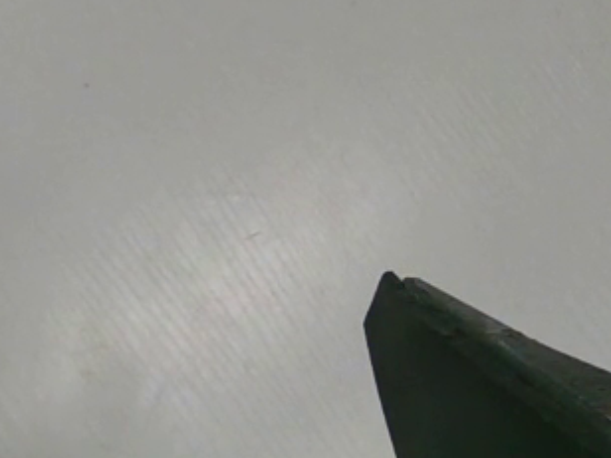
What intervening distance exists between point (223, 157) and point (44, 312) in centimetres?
9.6

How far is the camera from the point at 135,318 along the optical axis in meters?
0.331

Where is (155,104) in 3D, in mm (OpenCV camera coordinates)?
(-62, -52, 350)

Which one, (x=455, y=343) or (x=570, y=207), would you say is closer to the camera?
(x=455, y=343)

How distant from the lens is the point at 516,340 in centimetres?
12.0

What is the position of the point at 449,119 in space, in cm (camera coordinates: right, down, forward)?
(6.0, -4.8, 39.0)

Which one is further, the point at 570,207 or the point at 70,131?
the point at 570,207

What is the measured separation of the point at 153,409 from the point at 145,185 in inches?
3.46

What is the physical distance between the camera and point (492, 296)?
38.0 centimetres

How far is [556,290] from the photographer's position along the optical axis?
39.0 centimetres

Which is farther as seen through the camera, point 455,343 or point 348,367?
point 348,367

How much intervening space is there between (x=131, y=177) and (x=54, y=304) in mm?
59

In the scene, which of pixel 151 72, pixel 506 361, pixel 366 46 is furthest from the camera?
pixel 366 46

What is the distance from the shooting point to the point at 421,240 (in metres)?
0.375

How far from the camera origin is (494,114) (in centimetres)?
39.7

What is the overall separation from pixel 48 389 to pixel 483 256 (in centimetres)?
18.8

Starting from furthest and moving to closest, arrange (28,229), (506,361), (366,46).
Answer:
(366,46), (28,229), (506,361)

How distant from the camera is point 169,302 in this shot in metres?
0.336

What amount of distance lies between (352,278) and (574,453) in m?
0.271

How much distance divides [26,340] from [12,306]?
0.55 inches

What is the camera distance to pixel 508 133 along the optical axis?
0.398 metres

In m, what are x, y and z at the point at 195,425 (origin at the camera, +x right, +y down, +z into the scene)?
(-0.043, 0.075, 0.331)

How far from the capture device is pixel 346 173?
0.370 metres
